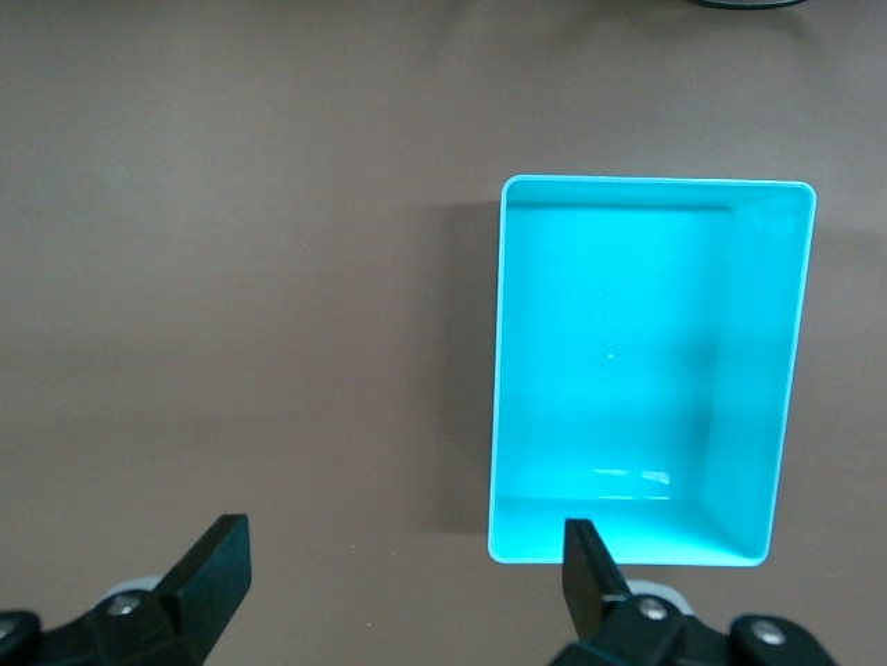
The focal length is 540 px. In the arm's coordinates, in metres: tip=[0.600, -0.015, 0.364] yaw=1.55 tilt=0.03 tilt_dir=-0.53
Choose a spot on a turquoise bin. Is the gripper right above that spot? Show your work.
Turquoise bin: at (652, 292)
Spot straight below the gripper: (437, 344)
Error right in the image ≈ 0.207 m
Error up in the image ≈ 0.049 m
Image right, in the arm's axes = (cos(yaw), sin(yaw)) = (cos(1.55), sin(1.55)) = (0.021, 1.000)
Image up, in the arm's axes = (-sin(yaw), cos(yaw)) = (-1.000, 0.021)
Move = error right · image right + error up · image up = 0.207 · (0.021, 1.000) + 0.049 · (-1.000, 0.021) = (-0.045, 0.208) m
New position = tip + move = (0.600, -0.015) + (-0.045, 0.208) = (0.555, 0.193) m
Distance to move = √((-0.045)² + 0.208²) = 0.213 m
Lined up (within 0.02 m)? 0.213 ≥ 0.02, so no
